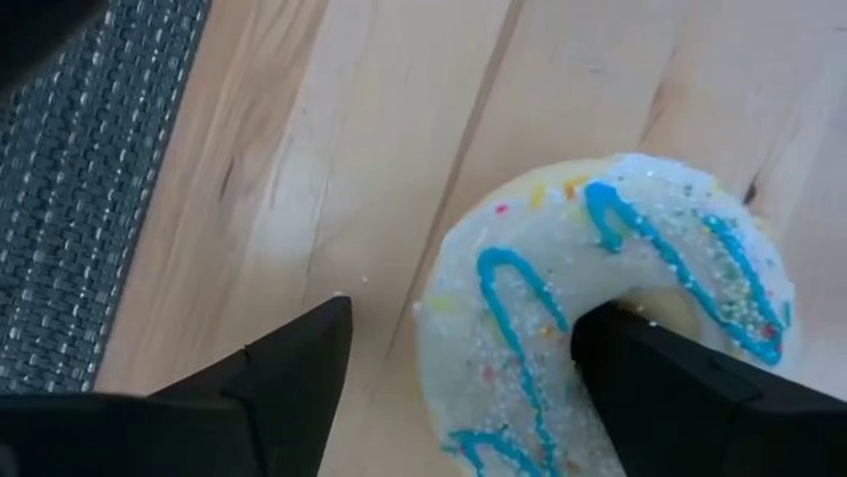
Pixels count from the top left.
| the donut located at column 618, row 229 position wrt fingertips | 0.025 m right, 0.031 m up, 0.023 m back |
